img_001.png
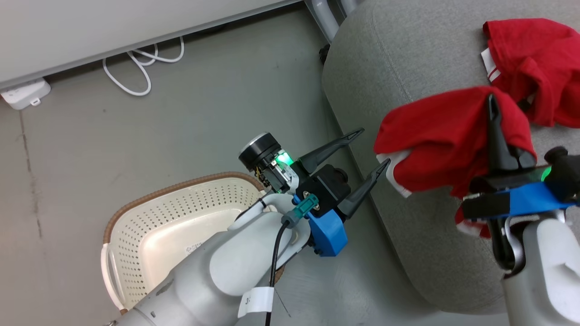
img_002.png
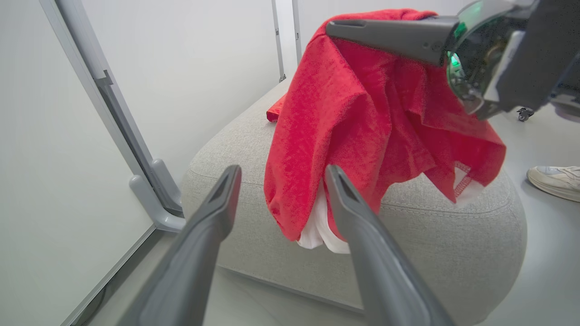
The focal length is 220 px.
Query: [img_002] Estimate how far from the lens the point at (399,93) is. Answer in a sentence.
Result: From the lens, the point at (399,93) is about 0.160 m away.
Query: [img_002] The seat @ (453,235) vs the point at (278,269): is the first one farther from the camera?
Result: no
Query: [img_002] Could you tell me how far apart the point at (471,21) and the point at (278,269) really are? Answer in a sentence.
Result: The real-world distance between the point at (471,21) and the point at (278,269) is approximately 0.401 m.
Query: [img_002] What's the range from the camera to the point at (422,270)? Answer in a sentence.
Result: The z-distance from the camera to the point at (422,270) is 0.272 m.
